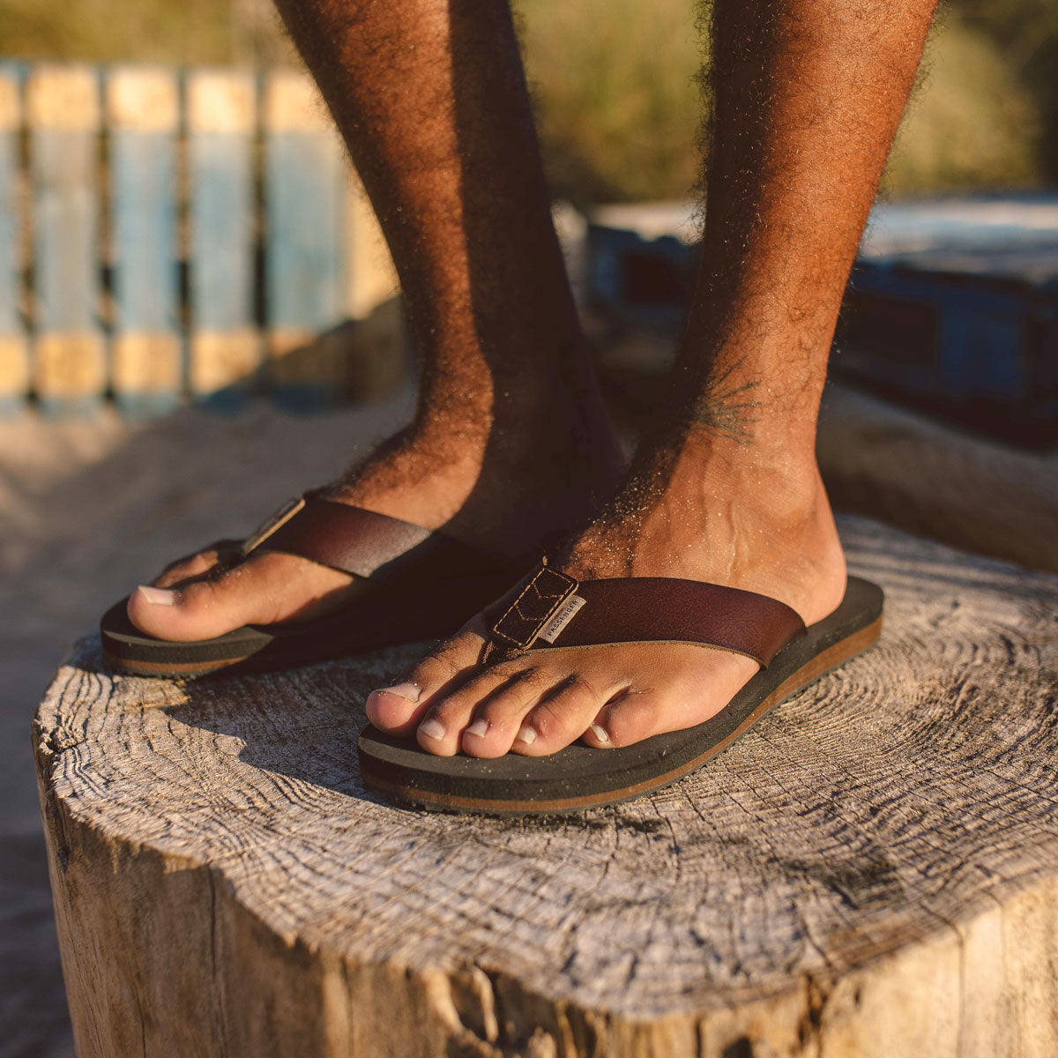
> width of the brown leather flip flop located at (x=615, y=625)?
12.2 centimeters
> width of the leather toe strap located at (x=642, y=615)?
3.2 centimeters
> How far is the rubber sole located at (x=623, y=763) from me, looking through this camera?
76.5 centimeters
